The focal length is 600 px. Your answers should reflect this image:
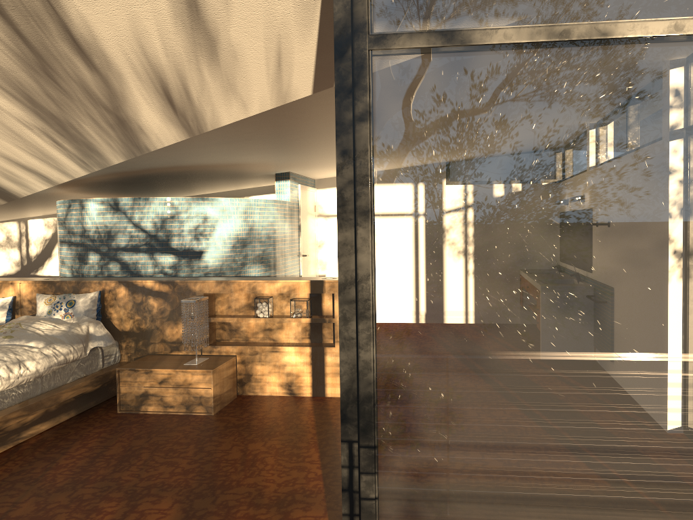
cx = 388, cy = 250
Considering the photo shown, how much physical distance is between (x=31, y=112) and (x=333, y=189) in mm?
4951

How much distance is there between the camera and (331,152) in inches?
245

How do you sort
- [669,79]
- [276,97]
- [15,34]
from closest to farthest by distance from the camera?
[669,79]
[15,34]
[276,97]

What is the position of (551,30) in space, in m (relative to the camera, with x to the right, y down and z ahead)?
(0.50, -0.68, 1.85)

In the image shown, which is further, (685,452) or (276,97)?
(276,97)

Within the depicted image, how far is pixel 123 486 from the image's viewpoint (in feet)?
10.8

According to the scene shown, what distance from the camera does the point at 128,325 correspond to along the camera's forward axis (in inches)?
203

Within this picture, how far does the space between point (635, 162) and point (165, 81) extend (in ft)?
9.01

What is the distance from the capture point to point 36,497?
3.18 m

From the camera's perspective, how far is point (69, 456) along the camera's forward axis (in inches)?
147

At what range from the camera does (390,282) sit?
6.41 feet

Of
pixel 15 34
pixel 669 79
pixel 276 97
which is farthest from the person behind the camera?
pixel 276 97

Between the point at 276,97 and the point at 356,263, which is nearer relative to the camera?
the point at 356,263

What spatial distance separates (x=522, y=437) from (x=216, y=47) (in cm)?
239

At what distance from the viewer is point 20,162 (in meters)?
5.35

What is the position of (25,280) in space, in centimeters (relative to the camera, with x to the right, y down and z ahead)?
(-319, 26, 526)

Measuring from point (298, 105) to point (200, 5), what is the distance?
52.1 inches

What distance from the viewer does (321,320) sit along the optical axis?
4.95 meters

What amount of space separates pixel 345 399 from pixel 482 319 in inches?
21.4

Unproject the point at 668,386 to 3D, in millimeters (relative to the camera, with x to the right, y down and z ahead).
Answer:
(873, 423, 1862)

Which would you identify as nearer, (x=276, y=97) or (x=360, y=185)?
(x=360, y=185)

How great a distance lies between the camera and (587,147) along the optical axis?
6.10 feet

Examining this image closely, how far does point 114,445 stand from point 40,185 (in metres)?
3.58
